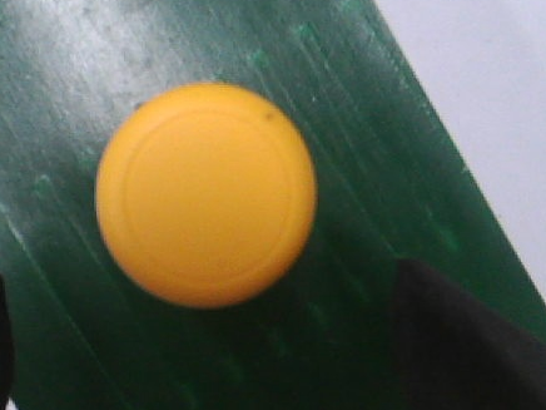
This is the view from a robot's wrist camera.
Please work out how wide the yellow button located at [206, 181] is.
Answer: roughly 40 mm
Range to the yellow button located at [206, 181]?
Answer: roughly 110 mm
